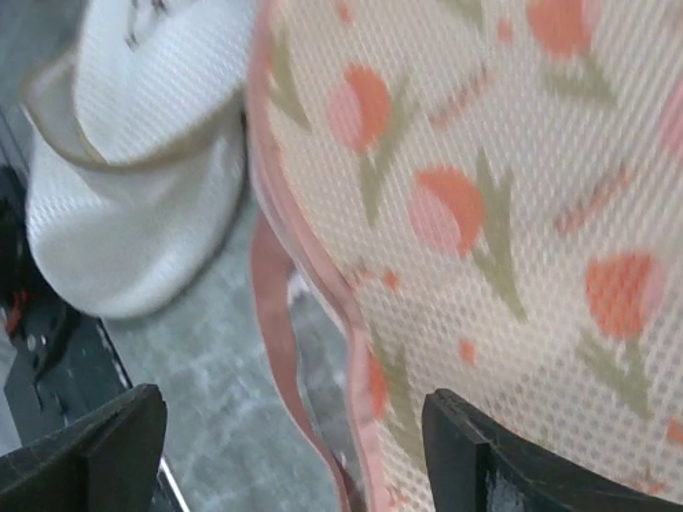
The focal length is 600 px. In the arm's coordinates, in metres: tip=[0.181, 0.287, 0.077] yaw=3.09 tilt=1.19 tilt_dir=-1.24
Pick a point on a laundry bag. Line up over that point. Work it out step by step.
Laundry bag: pixel (569, 179)
Spot straight below the gripper: (388, 405)
Gap right in the picture ≈ 0.056 m
Gap up in the picture ≈ 0.056 m
Picture right, in the arm's axes = (cos(yaw), sin(yaw)) = (cos(3.09), sin(3.09)) = (-0.999, 0.052)
Picture up, in the arm's axes = (-sin(yaw), cos(yaw)) = (-0.052, -0.999)
Move = gap right · picture right + gap up · picture up = 0.056 · (-0.999, 0.052) + 0.056 · (-0.052, -0.999) = (-0.059, -0.053) m
Target = tip + move = (0.181, 0.287) + (-0.059, -0.053) = (0.122, 0.234) m
Distance to move = √((-0.059)² + (-0.053)²) = 0.079 m
Lined up already (within 0.02 m)? 0.079 ≥ 0.02, so no
